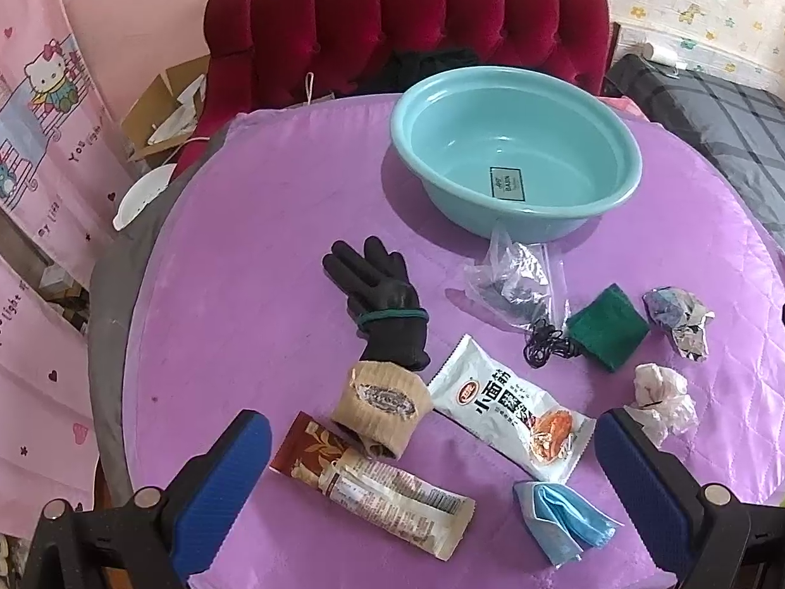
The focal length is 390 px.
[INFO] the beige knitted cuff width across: 6.2 centimetres
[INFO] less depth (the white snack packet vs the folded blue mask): the folded blue mask
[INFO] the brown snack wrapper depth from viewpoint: 27.3 centimetres
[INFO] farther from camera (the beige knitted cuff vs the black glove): the black glove
